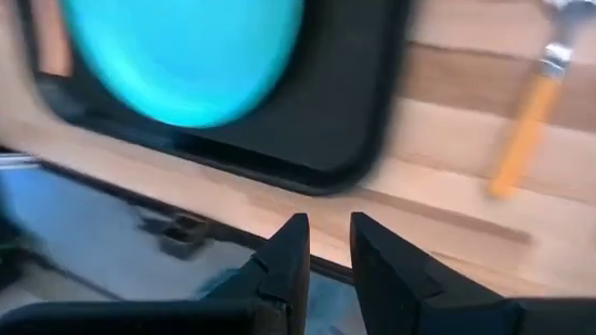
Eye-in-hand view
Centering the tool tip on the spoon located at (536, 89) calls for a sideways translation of one hundred fifty-seven millimetres right.
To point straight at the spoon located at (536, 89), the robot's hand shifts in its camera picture up.
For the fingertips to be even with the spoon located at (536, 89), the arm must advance one hundred fifty-five millimetres.
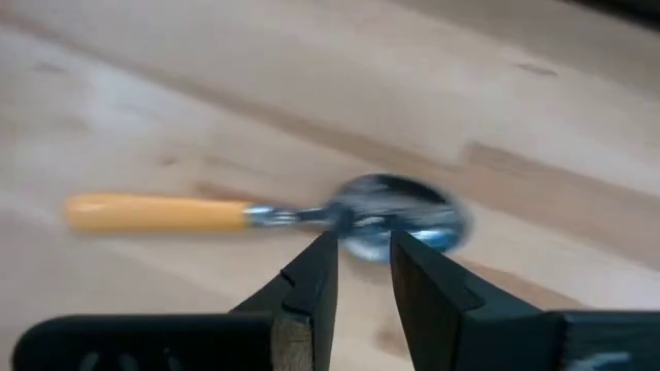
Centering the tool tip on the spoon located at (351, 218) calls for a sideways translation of four millimetres left.
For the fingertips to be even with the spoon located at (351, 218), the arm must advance forty-six millimetres.
